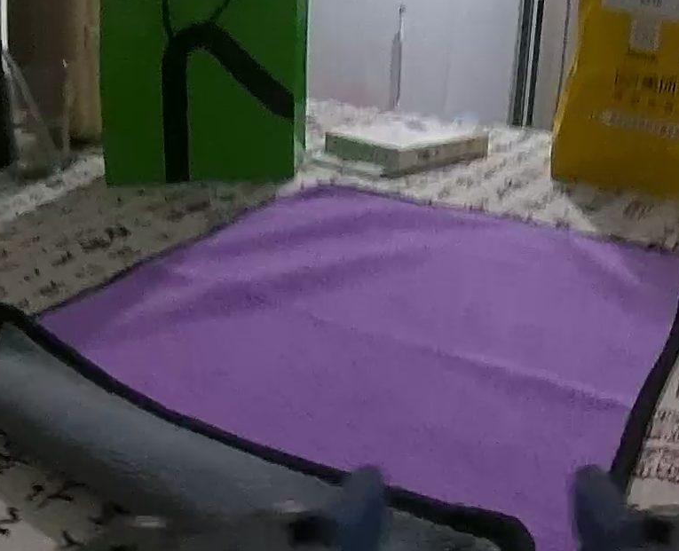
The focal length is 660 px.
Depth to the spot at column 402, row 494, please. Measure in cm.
19.3
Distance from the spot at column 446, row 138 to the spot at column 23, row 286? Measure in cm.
39.1
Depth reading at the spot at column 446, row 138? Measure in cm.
59.8
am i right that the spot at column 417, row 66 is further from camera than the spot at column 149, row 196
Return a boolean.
True
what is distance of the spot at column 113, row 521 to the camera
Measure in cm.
20.1
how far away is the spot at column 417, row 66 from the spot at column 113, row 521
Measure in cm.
300.6
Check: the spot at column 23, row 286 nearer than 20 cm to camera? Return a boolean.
False
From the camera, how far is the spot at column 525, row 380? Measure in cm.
26.5
